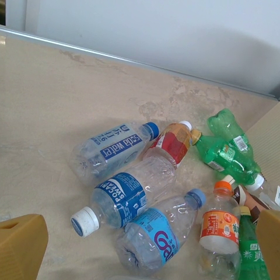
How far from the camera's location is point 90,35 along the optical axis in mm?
588

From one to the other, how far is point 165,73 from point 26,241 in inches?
22.77

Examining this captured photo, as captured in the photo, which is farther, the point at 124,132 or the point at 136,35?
the point at 136,35

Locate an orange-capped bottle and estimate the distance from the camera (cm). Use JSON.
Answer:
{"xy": [219, 224], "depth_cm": 33.7}

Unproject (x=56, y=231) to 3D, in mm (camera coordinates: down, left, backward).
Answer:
(116, 105, -288)

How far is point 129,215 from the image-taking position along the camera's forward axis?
286mm

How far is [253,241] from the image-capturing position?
34.3cm

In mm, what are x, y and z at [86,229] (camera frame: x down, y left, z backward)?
(103, 62, -264)

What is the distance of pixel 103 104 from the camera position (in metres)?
0.446

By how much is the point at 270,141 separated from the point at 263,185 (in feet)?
0.384

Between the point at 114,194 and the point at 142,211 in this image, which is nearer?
the point at 114,194

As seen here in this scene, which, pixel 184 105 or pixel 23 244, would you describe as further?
pixel 184 105

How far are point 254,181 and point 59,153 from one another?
37.1 centimetres

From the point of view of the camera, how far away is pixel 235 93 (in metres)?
0.726

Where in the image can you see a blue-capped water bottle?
[109,153]

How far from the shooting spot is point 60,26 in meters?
0.556

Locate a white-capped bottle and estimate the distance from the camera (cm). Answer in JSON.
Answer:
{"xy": [118, 201], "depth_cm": 27.8}

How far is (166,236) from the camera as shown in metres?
0.292

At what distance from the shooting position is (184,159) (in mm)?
458

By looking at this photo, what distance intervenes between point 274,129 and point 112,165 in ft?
1.317
